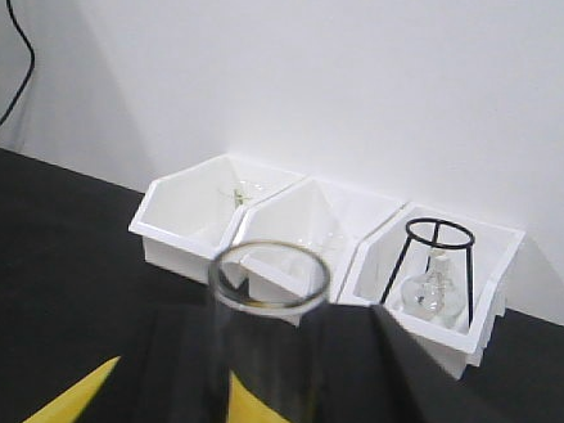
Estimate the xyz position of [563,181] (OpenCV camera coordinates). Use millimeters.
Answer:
(348, -37, 802)

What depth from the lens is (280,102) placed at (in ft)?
3.143

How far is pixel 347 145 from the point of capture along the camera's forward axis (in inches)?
36.49

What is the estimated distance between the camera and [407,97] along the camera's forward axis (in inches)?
34.01

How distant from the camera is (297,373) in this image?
9.6 centimetres

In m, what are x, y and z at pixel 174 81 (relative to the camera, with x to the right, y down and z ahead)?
(-0.180, -0.216, 1.042)

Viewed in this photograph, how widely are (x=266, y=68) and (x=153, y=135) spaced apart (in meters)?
0.261

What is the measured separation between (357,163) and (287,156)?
11.7 centimetres

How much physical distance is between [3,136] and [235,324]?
4.362 ft

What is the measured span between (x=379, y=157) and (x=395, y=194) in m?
0.058

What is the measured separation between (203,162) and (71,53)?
0.372 metres

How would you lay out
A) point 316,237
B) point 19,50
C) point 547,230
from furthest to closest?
1. point 19,50
2. point 316,237
3. point 547,230

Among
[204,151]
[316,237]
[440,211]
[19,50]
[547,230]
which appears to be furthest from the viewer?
[19,50]

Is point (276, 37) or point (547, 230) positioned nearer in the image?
point (547, 230)

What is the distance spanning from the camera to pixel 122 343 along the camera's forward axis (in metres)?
0.712

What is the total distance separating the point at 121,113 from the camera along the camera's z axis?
43.99 inches

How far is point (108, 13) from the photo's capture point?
1.068 meters

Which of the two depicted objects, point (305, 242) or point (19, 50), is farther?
point (19, 50)

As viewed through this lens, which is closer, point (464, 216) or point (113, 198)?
point (464, 216)

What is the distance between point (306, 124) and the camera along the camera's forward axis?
3.109 feet

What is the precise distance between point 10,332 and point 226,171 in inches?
16.68

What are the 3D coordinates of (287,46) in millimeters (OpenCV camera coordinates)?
(8, -243, 927)

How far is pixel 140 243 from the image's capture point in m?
0.952
